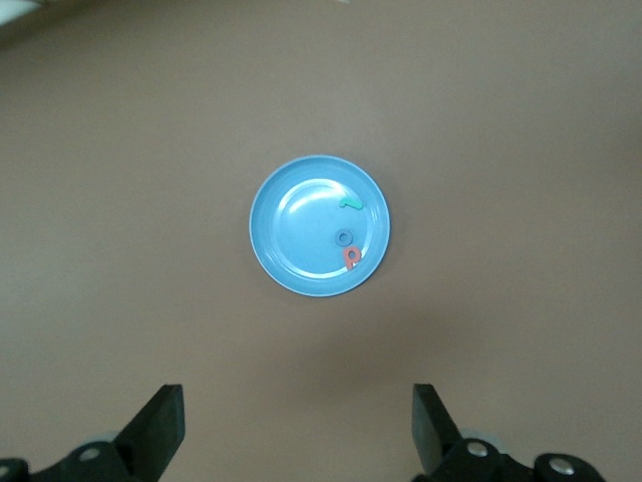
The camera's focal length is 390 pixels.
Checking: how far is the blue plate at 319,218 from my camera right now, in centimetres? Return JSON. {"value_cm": 56.3}
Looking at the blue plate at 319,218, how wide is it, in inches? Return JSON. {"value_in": 7.8}
